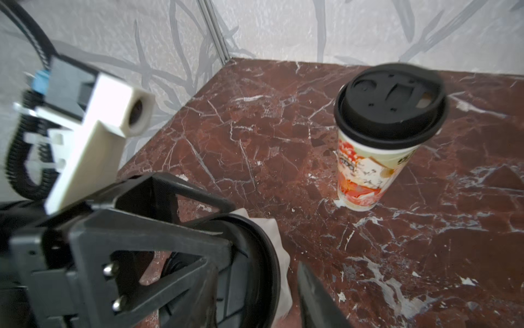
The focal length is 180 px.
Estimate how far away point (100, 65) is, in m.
0.48
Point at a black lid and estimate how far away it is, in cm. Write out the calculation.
Location: (392, 108)
Endpoints: (391, 63), (391, 149)
Span in pixels = 149 - 63 = 86 px
Real span ≈ 8.1 cm
Distance = focal length * real span / span in pixels = 180 * 8.1 / 86 = 17.0 cm
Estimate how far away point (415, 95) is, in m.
0.15
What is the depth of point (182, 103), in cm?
68.6
